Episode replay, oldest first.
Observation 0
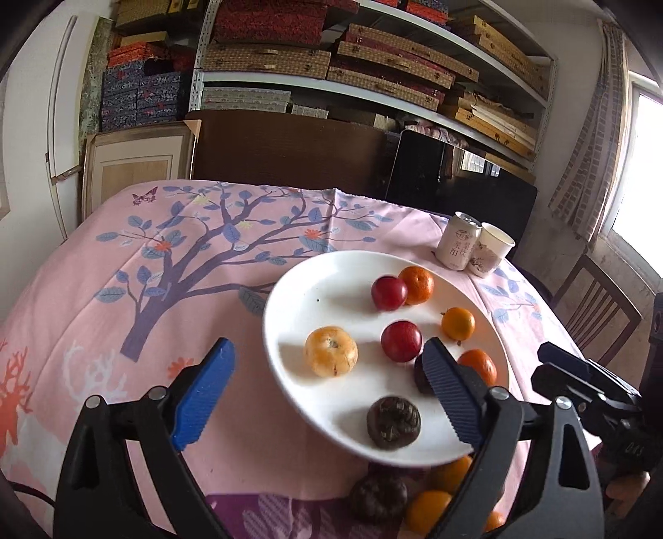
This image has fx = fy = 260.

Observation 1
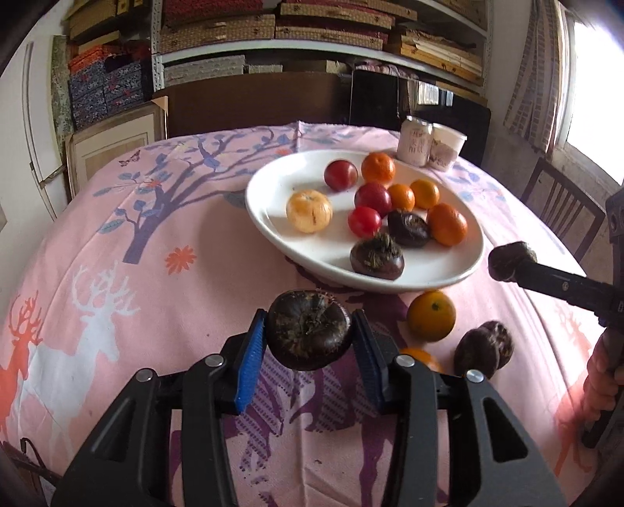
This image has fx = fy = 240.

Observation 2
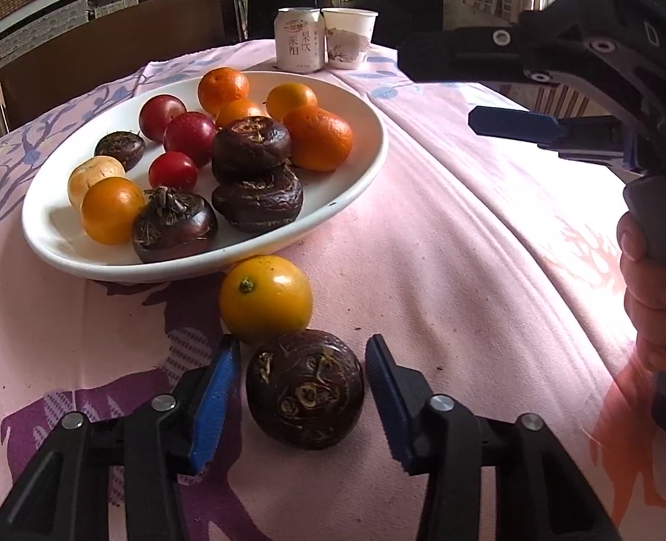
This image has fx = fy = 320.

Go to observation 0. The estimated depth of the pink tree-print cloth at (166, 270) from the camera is 0.265 meters.
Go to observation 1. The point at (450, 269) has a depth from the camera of 0.191 meters.
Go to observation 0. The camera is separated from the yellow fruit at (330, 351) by 0.186 meters.
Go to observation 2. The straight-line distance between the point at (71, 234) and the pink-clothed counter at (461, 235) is 0.235 meters.
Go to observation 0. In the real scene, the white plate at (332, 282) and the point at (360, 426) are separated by 0.165 meters, point to point.
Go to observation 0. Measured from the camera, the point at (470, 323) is 0.249 meters away.
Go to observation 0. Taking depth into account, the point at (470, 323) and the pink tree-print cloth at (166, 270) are 0.360 meters apart.
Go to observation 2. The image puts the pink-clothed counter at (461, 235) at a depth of 0.175 meters.
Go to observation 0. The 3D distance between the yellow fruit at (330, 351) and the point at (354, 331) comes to 0.069 meters.
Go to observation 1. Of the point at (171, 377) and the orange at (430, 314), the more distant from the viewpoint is the orange at (430, 314).
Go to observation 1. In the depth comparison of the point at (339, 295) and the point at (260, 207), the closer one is the point at (339, 295).
